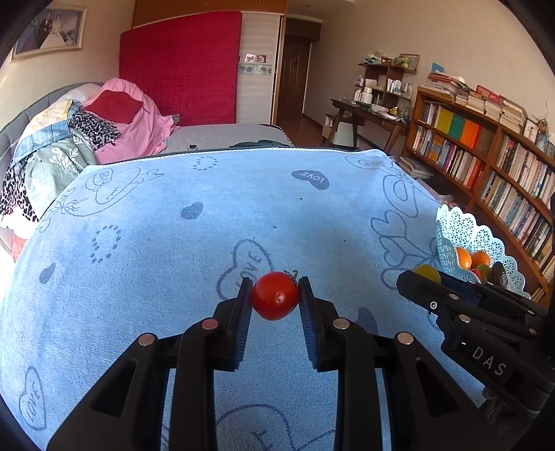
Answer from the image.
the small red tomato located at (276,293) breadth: 2.7 cm
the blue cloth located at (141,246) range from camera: 21.4 cm
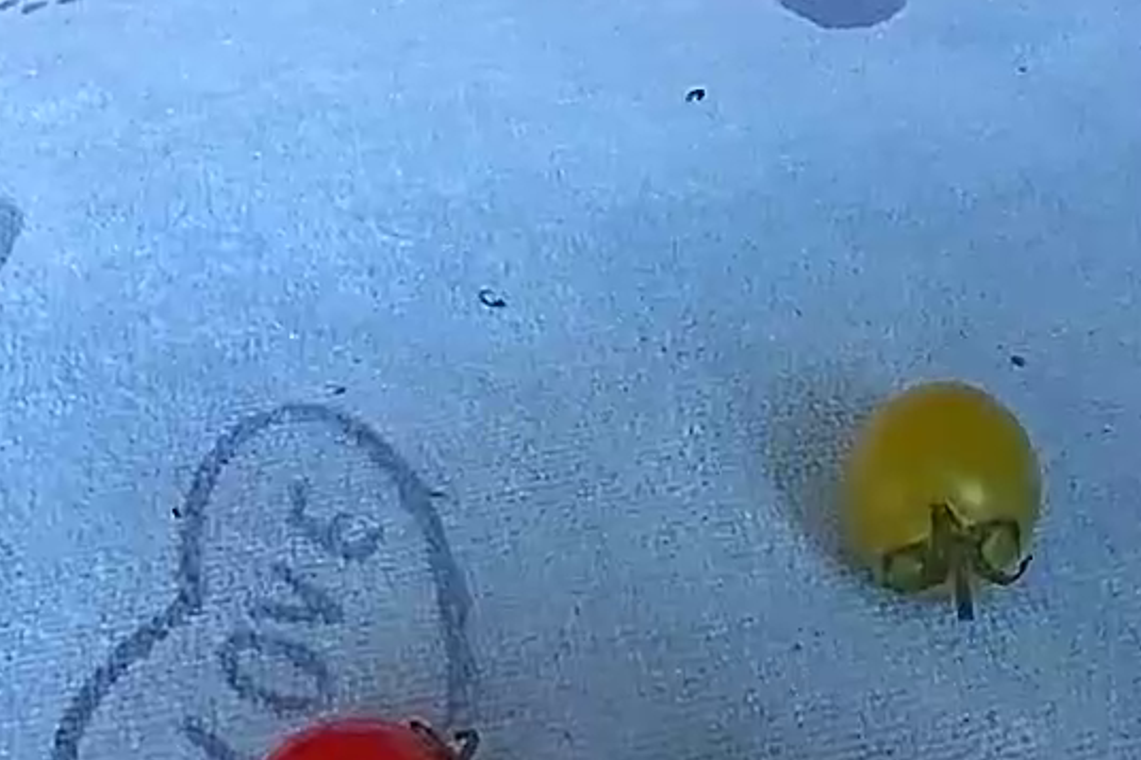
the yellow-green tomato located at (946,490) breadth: 2.6 cm
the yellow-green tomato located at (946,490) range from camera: 16.3 cm
